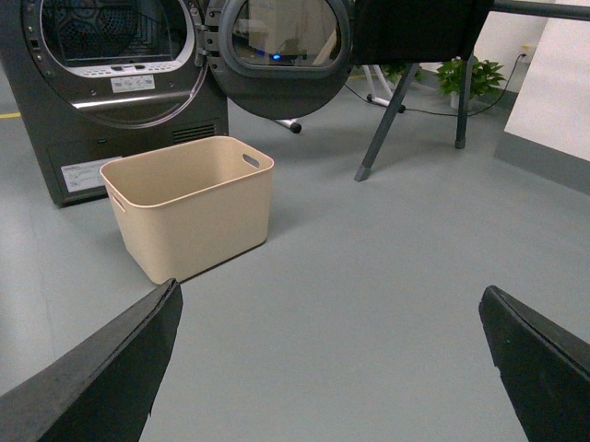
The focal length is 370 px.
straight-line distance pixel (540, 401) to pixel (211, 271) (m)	0.91
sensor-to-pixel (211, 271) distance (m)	0.95
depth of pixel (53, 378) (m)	0.06
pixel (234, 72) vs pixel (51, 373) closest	pixel (51, 373)
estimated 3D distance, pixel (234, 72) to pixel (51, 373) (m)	1.18
